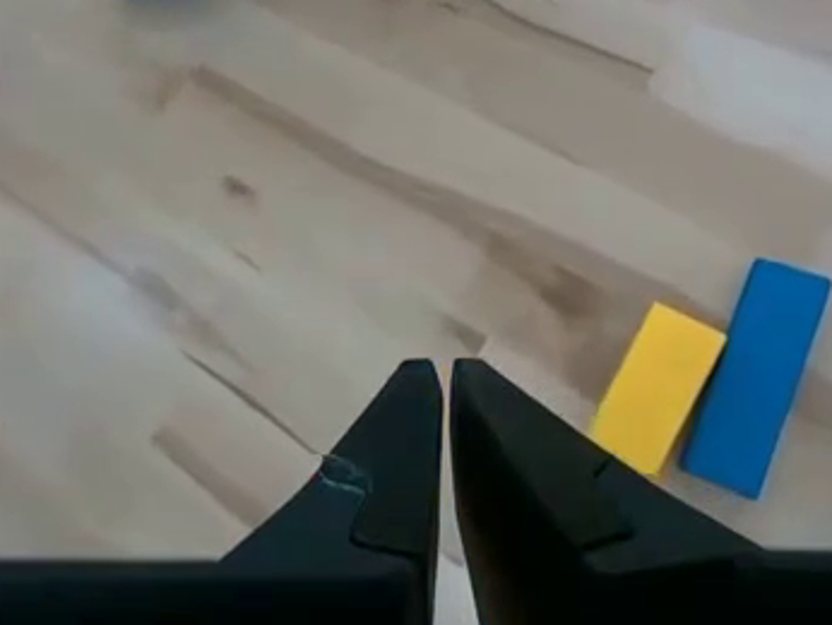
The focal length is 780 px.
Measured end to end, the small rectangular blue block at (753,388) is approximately 8.8cm.
